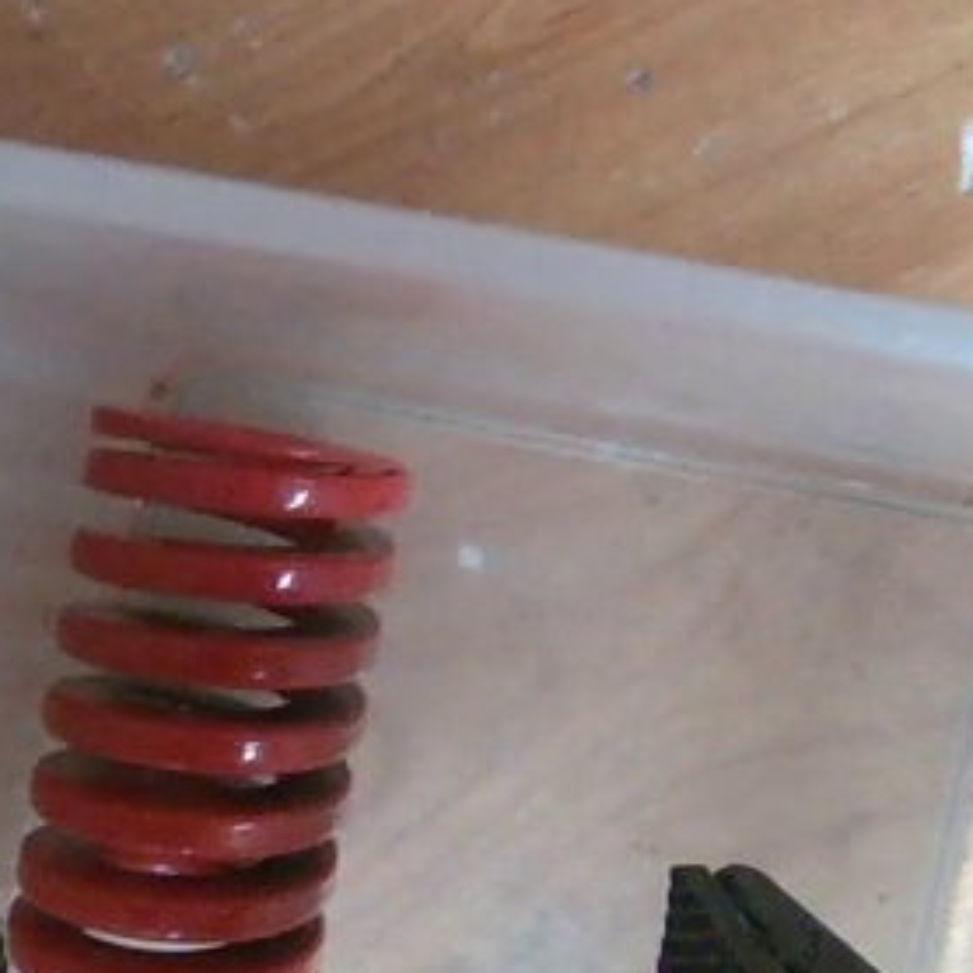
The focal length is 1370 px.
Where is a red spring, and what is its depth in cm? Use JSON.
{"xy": [176, 869], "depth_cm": 11.0}
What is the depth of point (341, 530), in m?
0.121
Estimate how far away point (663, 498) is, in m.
0.141
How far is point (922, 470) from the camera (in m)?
0.138
